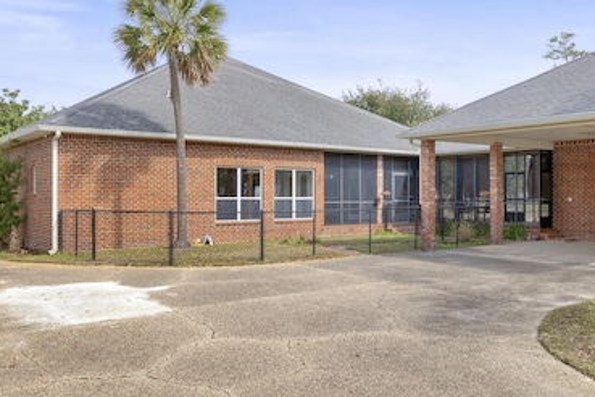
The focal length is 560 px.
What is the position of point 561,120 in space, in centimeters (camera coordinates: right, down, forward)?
(582, -172, 1203)

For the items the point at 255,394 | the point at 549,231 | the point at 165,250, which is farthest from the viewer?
the point at 549,231

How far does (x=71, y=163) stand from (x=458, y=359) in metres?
12.3

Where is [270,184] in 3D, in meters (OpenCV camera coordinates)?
(-0.88, -0.45, 18.56)

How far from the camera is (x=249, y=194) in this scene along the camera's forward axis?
18.2 metres

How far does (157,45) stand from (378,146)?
9712 mm

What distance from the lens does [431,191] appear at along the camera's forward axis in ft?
52.0

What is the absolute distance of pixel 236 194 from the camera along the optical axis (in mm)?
17976

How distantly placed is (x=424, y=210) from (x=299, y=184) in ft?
17.3

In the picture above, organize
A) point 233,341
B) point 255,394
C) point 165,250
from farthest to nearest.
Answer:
point 165,250
point 233,341
point 255,394

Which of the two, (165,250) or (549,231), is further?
(549,231)

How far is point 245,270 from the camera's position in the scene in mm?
12088

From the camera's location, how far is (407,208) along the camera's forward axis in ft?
74.7

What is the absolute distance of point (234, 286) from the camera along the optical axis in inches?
394

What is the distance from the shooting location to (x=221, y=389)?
190 inches

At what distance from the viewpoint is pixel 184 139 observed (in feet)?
52.8

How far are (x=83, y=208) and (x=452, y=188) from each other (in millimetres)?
14711

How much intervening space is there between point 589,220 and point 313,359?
1493cm

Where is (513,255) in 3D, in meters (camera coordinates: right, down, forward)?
(5.46, 1.44, 13.87)

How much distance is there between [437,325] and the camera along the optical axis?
277 inches

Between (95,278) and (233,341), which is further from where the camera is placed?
(95,278)

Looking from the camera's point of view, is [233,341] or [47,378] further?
[233,341]

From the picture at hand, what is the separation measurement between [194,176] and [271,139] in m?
2.78
